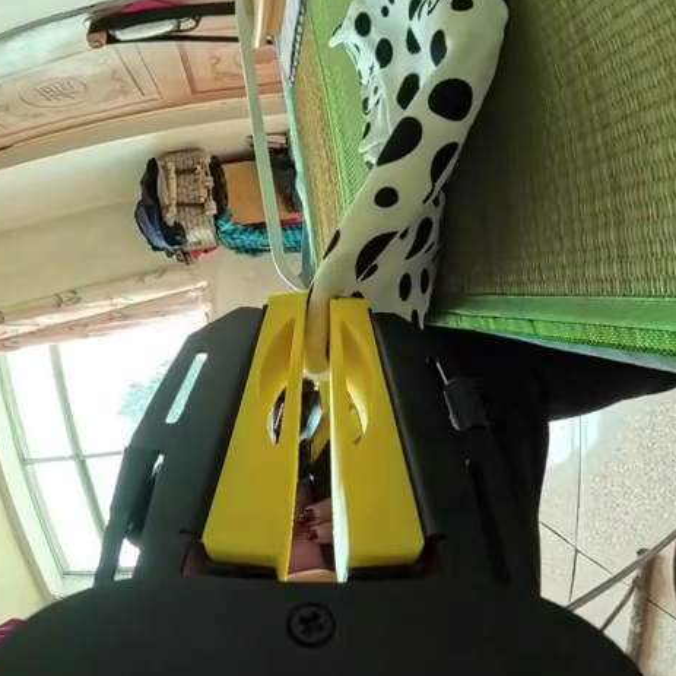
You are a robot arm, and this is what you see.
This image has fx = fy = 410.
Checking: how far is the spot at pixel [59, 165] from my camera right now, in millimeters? 1887
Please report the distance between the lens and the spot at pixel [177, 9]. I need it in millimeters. 946
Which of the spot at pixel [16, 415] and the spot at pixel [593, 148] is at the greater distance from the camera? spot at pixel [16, 415]
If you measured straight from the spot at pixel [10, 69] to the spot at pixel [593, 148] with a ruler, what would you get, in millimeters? 1803
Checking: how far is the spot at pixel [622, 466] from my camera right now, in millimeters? 785
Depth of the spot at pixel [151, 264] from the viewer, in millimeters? 2862
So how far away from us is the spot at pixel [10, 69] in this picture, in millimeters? 987
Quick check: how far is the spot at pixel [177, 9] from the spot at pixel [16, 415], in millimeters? 3742
